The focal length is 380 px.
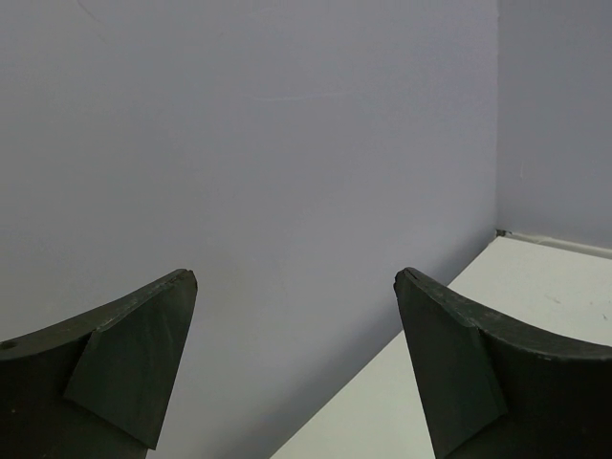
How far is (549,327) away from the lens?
42.8cm

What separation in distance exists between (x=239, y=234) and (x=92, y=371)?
0.804 ft

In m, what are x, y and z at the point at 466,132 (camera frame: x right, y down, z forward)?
(0.227, -0.148, 0.536)

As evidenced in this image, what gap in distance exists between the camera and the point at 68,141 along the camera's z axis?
8.95 inches

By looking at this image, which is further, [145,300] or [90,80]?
[90,80]

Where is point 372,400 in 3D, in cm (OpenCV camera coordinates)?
(6.6, 17.2, 38.8)

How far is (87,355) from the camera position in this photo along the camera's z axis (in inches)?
3.10

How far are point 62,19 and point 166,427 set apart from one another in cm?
30.8

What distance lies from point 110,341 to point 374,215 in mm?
375

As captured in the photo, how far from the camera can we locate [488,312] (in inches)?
3.80

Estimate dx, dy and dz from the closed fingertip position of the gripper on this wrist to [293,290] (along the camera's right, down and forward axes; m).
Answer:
(-0.010, 0.040, 0.230)

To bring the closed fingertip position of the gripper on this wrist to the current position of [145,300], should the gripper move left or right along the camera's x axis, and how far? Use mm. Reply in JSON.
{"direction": "left", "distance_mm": 41}

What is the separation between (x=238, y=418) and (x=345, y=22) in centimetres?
39.5

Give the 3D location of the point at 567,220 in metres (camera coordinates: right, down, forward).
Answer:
(0.405, -0.023, 0.579)

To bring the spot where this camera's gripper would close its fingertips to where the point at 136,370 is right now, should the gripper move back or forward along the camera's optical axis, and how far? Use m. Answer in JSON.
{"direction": "back", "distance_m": 0.049}

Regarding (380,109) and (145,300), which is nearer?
(145,300)

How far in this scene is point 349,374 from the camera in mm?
470

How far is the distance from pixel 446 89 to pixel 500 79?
146 mm

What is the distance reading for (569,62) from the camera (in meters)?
0.492

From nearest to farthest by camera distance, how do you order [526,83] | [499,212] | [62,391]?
1. [62,391]
2. [526,83]
3. [499,212]

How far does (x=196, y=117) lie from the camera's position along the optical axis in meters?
0.276

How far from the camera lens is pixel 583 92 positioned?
49.4 centimetres

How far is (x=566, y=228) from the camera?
58.4 centimetres

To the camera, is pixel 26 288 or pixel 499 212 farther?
pixel 499 212

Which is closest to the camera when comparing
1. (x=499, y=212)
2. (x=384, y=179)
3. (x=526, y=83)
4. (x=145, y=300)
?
(x=145, y=300)

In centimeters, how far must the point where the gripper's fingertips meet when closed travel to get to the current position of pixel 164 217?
16.5

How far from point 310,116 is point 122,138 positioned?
166 mm
